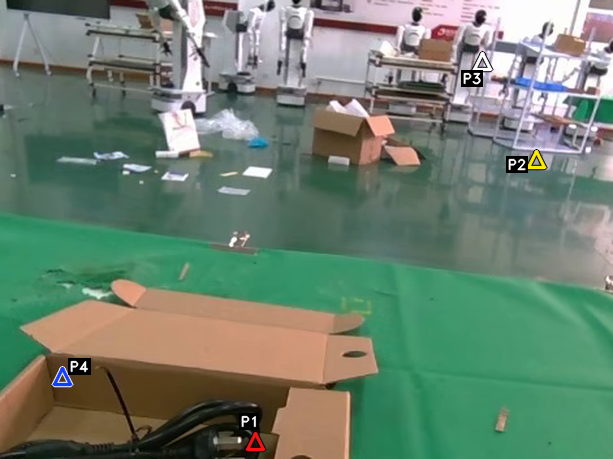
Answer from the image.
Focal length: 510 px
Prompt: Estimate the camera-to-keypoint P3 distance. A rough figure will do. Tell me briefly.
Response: The range from the camera to keypoint P3 is 18 feet.

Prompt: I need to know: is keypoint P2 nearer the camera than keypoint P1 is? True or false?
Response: False

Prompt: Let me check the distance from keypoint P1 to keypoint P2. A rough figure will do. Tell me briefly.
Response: The distance separating keypoint P1 and keypoint P2 is roughly 16 feet.

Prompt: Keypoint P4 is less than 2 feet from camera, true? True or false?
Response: True

